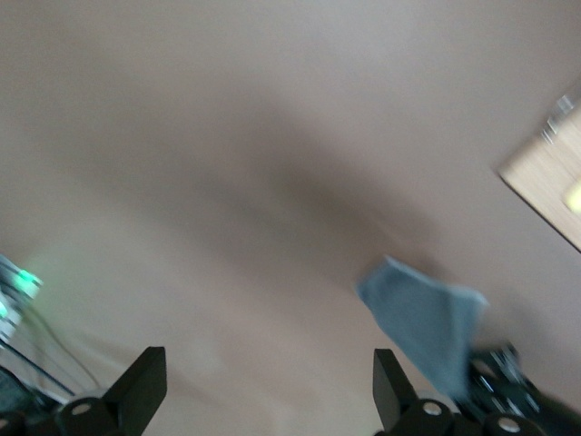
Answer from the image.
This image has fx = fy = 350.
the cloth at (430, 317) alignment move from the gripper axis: Right by 20cm, down by 10cm.
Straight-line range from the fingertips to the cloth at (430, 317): 40cm.
